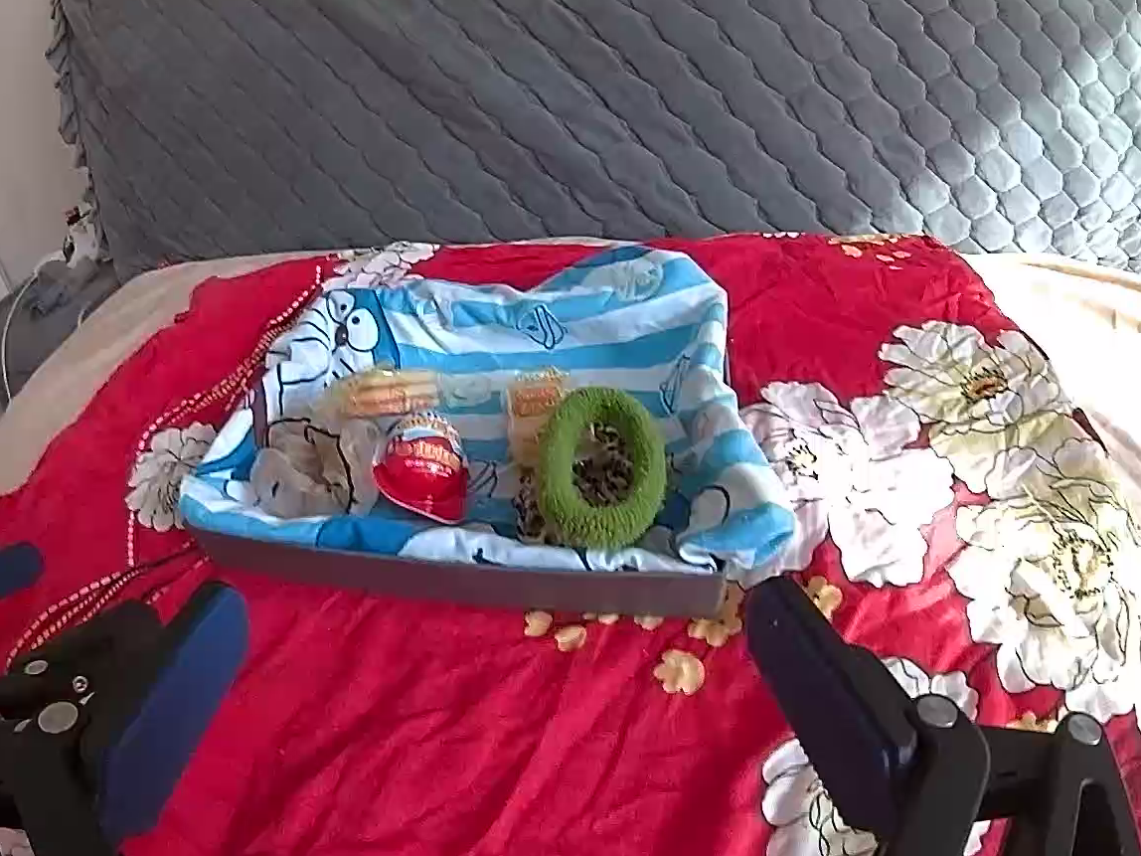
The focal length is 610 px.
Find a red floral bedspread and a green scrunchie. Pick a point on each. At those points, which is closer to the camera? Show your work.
Red floral bedspread: pixel (415, 805), depth ≈ 21.5 cm
Green scrunchie: pixel (597, 406), depth ≈ 30.3 cm
Comparison: 21.5 < 30.3
Closer to the camera: red floral bedspread
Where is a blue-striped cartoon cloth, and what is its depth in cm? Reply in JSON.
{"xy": [636, 320], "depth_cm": 39.7}
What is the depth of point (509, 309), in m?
0.436
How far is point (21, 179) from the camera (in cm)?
105.1
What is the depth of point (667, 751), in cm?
21.7
